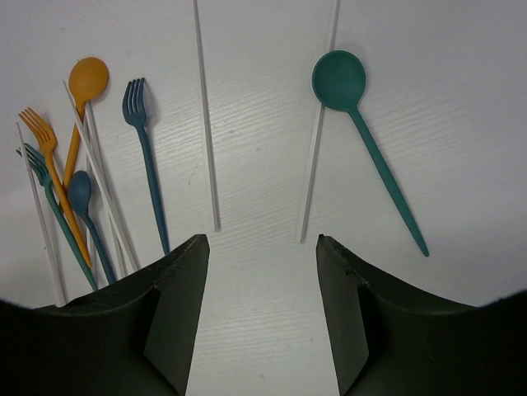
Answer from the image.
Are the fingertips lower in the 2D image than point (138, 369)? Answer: No.
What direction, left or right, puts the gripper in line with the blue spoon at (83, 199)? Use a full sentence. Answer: To reach the blue spoon at (83, 199), the hand has to go left.
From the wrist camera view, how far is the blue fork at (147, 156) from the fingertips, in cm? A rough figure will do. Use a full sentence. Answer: The Euclidean distance from the gripper fingertips to the blue fork at (147, 156) is 20 cm.
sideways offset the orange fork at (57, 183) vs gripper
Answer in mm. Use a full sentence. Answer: Seen from the wrist camera, the orange fork at (57, 183) is offset from the fingertips by 216 mm to the left.
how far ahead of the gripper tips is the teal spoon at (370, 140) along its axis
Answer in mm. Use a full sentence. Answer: The forward distance from the fingertips along the approach axis to the teal spoon at (370, 140) is 120 mm.
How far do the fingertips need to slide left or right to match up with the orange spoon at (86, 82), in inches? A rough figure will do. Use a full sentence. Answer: The TCP must translate sideways to align with the orange spoon at (86, 82), by 7 in to the left.
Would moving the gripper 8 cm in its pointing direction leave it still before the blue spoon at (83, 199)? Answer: yes
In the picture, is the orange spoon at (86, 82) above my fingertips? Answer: Yes.
